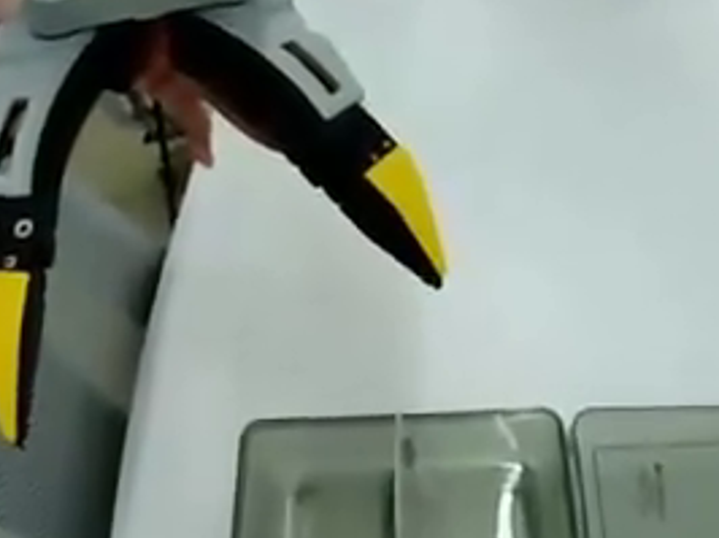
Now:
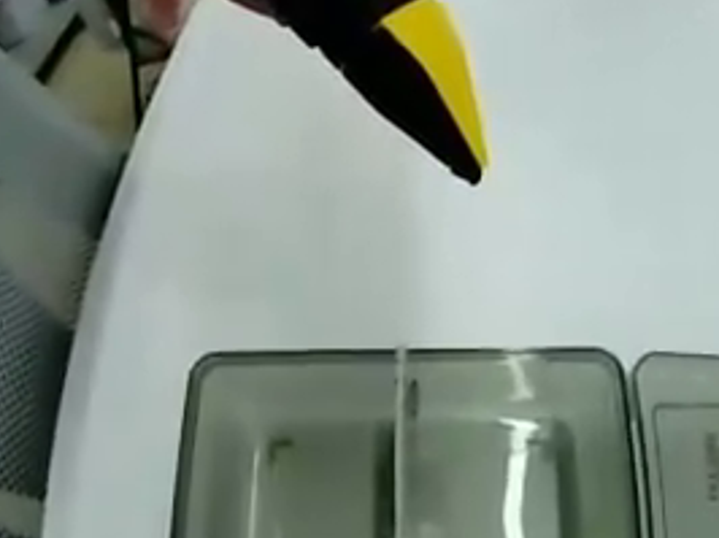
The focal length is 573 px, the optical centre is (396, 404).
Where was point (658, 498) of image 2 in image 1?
[598, 518]
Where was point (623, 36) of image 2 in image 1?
[585, 124]
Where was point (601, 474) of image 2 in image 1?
[555, 503]
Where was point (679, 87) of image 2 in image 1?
[634, 169]
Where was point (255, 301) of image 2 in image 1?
[281, 378]
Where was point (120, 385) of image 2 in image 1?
[172, 447]
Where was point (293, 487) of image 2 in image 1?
[317, 525]
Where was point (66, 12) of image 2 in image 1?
hidden
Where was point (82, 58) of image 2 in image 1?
[93, 130]
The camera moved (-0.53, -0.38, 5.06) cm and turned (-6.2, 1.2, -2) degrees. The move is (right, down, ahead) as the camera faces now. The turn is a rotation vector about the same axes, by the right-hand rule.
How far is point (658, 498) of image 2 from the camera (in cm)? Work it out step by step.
Match in image 1: (598, 518)
Lens distortion: too large to triangulate
Depth by eye: about 14.0 cm
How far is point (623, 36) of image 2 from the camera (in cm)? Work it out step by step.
Match in image 1: (585, 124)
Lens distortion: too large to triangulate
Depth by eye: about 25.5 cm
